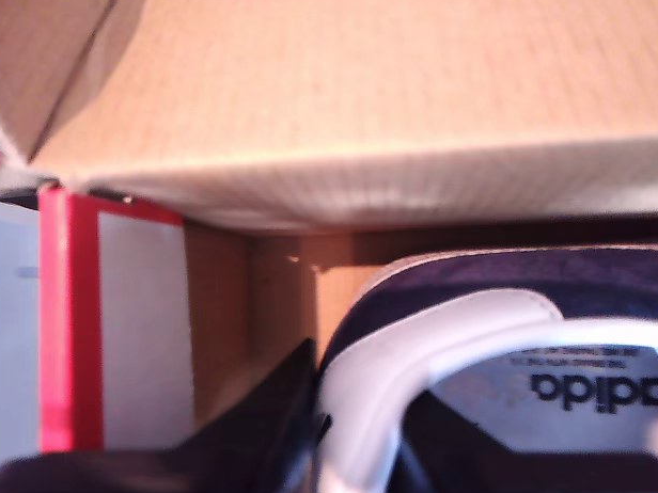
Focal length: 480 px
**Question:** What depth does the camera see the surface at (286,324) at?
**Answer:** 17.9 centimetres

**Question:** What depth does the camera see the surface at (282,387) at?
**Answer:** 10.0 centimetres

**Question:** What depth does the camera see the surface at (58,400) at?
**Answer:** 7.9 centimetres

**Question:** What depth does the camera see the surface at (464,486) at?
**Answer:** 6.0 centimetres

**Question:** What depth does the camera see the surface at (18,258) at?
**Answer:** 39.8 centimetres

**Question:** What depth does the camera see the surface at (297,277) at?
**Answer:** 17.9 centimetres

